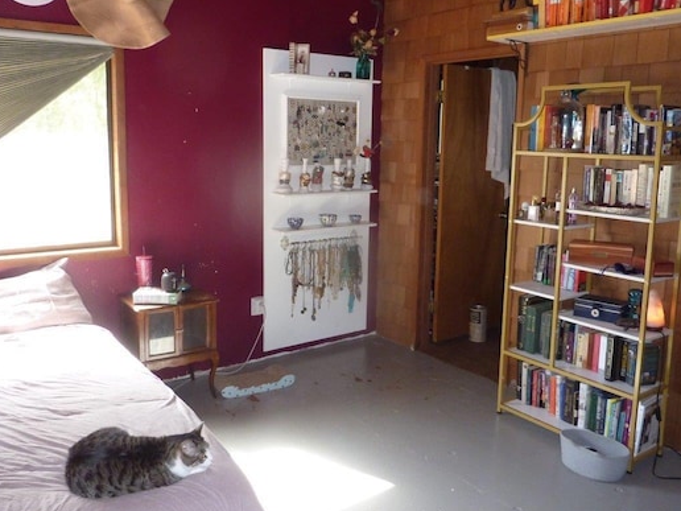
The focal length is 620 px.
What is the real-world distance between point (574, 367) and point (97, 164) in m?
2.75

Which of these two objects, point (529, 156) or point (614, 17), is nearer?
point (614, 17)

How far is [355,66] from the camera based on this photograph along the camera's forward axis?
13.9ft

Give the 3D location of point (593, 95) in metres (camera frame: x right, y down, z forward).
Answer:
(1.32, -0.84, 3.23)

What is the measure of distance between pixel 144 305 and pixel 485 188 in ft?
8.79

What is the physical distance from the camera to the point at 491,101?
15.0 ft

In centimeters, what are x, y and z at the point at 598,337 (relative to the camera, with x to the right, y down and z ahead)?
(124, 39, 300)

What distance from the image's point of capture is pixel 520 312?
3393 mm

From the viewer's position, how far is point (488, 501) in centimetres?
263

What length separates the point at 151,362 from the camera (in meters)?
3.28

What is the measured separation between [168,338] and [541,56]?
2.58 meters

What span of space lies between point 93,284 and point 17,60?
4.00ft

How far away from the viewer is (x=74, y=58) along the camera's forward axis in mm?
3127

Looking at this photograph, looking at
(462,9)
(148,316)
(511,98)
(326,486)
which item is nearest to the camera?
(326,486)

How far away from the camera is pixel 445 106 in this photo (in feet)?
14.0

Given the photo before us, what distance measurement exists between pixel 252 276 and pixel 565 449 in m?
2.12

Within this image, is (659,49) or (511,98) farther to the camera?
(511,98)

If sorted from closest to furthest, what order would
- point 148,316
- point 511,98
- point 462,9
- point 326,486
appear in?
point 326,486 → point 148,316 → point 462,9 → point 511,98

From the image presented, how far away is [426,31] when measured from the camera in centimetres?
405

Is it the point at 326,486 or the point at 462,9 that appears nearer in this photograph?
the point at 326,486

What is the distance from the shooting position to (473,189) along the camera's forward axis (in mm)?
4593

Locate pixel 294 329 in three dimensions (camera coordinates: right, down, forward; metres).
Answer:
(-0.32, 0.51, 4.28)

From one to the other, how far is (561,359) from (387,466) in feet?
3.45
